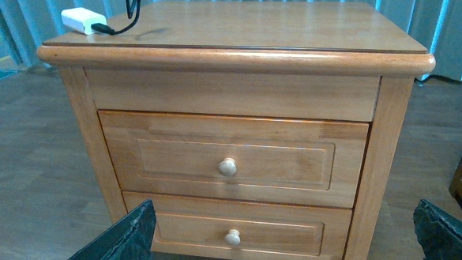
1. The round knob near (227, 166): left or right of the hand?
Left, that's it.
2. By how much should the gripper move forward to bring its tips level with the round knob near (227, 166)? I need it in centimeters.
That'd be 29.2 cm.
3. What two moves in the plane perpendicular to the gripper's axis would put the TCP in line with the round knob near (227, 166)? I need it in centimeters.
You'd move 4.7 cm left and 19.3 cm down.
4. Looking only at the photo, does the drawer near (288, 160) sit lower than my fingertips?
No.
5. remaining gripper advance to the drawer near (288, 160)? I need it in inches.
I'd say 11.5 in.
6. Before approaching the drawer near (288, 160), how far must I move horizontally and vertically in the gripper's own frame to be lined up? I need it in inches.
You'd move 1.6 in right and 7.2 in down.
